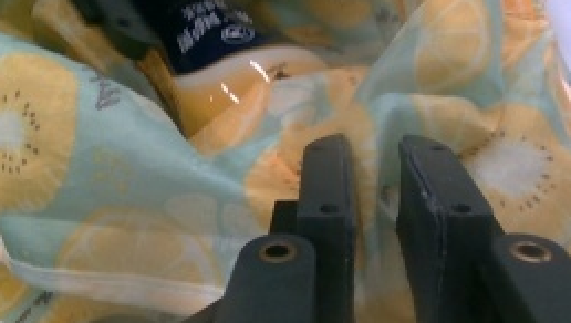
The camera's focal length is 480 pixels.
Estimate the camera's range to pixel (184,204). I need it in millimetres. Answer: It's about 109 mm away.
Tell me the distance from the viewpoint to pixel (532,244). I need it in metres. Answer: Pixel (532,244) sits about 0.068 m away.
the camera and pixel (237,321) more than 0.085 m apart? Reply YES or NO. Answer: NO
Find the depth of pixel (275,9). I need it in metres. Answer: Looks like 0.232 m.
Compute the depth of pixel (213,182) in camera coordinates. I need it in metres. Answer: About 0.106 m.
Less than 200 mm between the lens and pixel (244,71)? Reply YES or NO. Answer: YES
